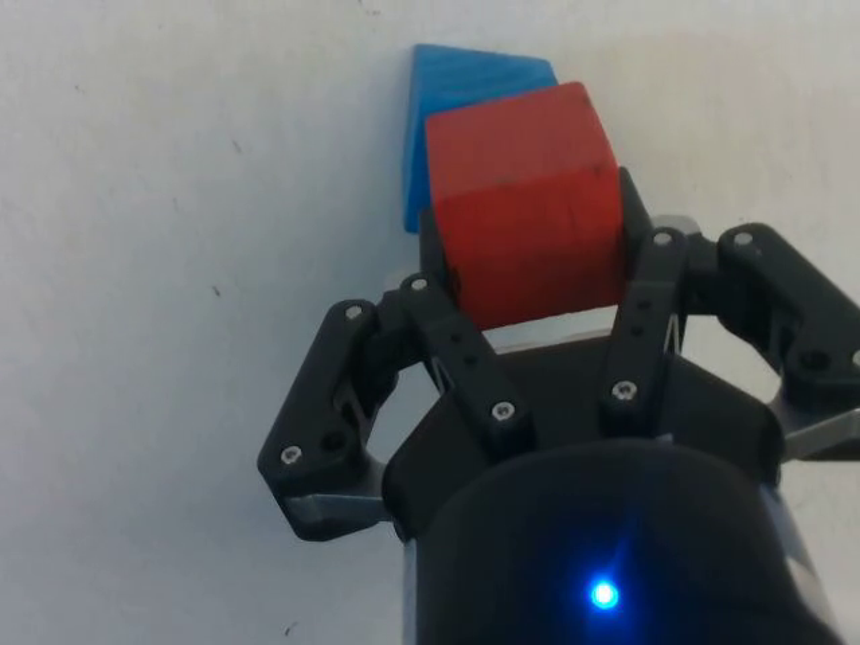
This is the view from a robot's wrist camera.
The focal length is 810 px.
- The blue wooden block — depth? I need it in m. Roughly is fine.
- 0.27 m.
